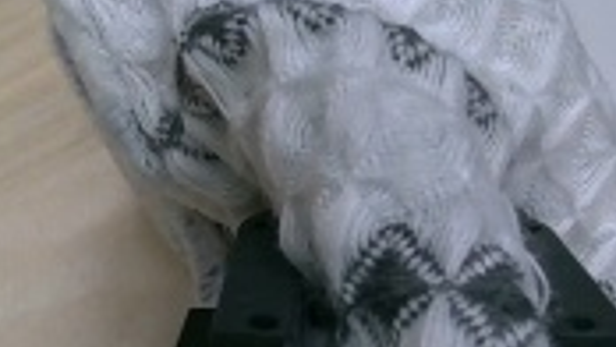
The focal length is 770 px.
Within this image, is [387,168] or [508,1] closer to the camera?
[387,168]

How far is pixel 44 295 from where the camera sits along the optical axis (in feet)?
0.450

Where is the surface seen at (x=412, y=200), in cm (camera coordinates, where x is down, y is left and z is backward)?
(0.2, -0.9, -6.9)

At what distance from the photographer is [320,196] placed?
7.3 centimetres

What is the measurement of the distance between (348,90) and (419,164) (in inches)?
0.43

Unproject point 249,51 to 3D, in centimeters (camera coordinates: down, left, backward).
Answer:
(-1.3, 0.6, -8.1)

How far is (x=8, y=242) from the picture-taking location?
142 millimetres

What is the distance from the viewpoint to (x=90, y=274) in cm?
14.1

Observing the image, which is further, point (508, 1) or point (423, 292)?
point (508, 1)

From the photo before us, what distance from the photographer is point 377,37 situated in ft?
0.264

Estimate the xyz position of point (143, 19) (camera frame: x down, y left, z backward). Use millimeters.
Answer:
(-17, 18, -87)

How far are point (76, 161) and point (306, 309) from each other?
0.089 m

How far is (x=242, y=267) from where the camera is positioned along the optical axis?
0.274ft

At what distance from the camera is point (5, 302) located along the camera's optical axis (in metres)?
0.135

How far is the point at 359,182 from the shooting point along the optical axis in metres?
0.071

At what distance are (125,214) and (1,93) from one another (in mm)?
39

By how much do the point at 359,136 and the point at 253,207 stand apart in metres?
0.024

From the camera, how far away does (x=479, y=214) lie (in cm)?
6.9

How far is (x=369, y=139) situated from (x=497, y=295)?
0.78 inches
